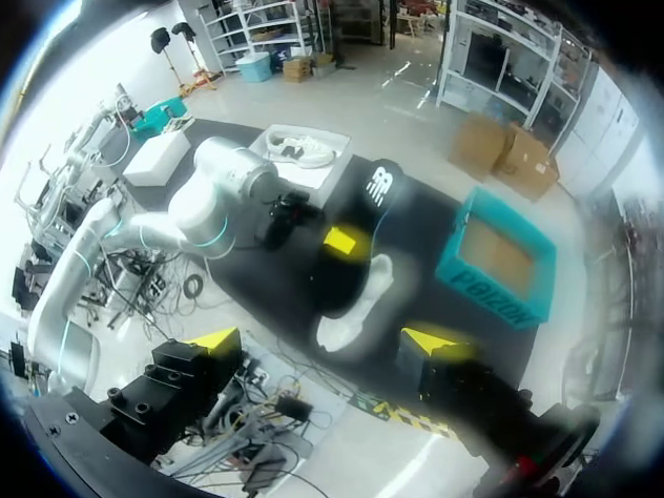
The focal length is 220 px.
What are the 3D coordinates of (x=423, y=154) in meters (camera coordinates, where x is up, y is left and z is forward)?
(0.887, -0.875, 1.838)

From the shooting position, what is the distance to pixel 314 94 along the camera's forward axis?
243.4 centimetres

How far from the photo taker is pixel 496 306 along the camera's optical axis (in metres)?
0.522

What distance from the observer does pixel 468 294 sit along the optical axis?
580 millimetres

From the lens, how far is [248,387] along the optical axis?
1057mm

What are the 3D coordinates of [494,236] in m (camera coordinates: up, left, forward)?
(0.045, -0.581, 0.637)

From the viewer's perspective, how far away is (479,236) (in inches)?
25.30

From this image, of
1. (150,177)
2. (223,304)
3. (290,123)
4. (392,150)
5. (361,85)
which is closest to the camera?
(150,177)

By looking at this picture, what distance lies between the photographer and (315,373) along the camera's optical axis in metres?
1.148

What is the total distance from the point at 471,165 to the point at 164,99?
16.497 ft

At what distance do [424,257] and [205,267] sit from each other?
0.746 m

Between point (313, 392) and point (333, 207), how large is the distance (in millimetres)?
1011

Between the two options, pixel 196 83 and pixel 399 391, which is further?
pixel 196 83

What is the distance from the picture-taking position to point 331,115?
2190mm

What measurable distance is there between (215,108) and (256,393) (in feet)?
12.210

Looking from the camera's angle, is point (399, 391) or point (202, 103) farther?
point (202, 103)

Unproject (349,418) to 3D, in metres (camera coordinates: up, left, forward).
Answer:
(-1.023, -0.117, 1.051)

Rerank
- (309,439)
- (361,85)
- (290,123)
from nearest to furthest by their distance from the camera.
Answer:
(309,439)
(290,123)
(361,85)

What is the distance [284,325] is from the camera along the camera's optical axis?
1.986 ft

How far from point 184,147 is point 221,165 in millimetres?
989

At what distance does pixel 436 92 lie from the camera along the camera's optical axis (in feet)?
7.418

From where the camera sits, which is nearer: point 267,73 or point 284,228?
point 284,228

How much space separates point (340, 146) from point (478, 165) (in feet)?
5.096
